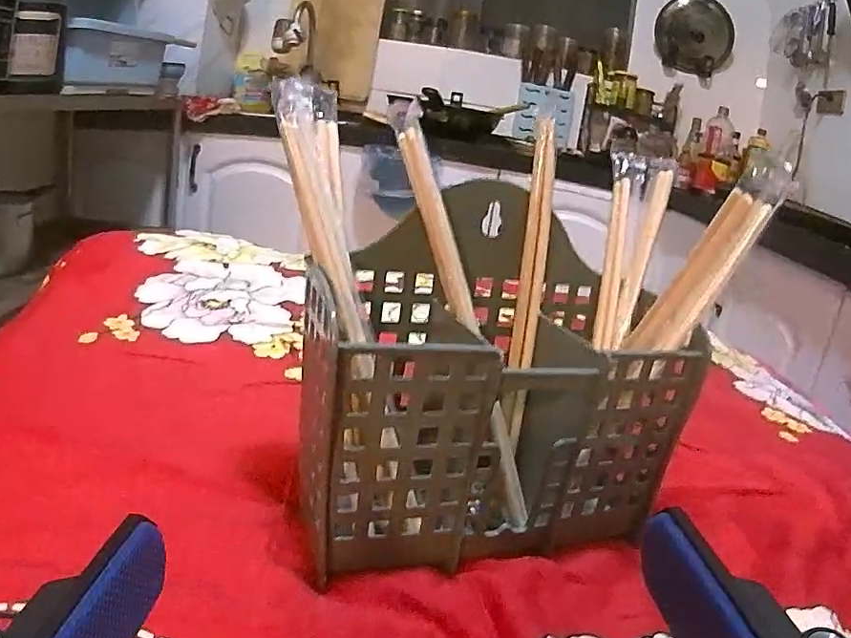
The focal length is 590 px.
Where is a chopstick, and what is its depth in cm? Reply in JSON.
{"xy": [413, 143], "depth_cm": 24.1}
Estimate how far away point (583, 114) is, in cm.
177.5
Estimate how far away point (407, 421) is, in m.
0.216
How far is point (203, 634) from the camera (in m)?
0.194
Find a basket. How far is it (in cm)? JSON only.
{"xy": [396, 449], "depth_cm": 22.0}
